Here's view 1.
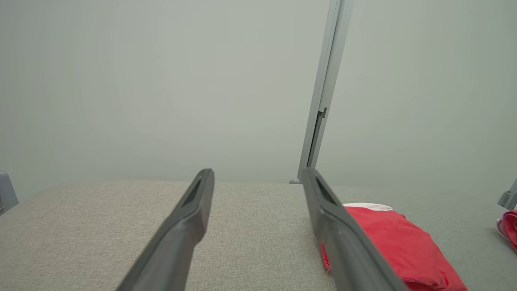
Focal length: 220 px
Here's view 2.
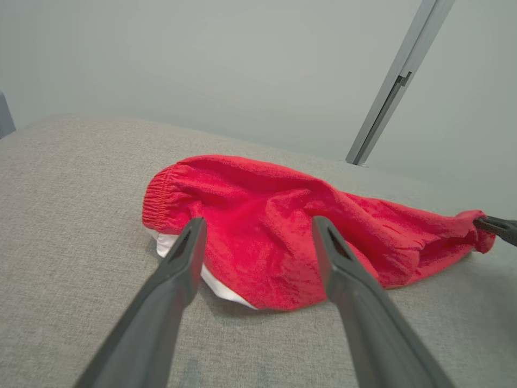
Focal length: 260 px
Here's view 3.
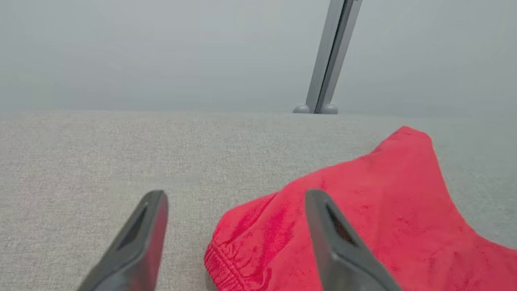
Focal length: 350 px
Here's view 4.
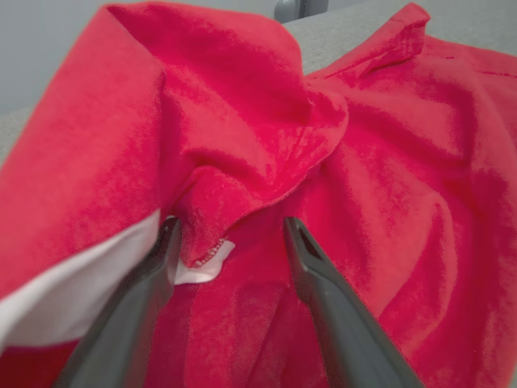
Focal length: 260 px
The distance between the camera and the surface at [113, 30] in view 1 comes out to 57.3 cm.
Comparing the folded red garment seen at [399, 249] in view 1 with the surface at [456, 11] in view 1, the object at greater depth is the surface at [456, 11] in view 1.
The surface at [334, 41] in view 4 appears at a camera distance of 21.3 cm.
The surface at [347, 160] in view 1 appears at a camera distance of 80.9 cm.
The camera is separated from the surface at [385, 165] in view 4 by 13.5 cm.
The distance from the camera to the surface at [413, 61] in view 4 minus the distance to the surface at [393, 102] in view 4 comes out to 2.5 cm.
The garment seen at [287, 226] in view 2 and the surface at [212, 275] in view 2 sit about 6.9 cm from each other.
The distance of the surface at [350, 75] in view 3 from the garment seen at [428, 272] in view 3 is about 61.4 cm.
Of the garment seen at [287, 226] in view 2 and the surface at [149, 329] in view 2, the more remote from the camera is the garment seen at [287, 226] in view 2.
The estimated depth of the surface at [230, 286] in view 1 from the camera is 23.4 cm.
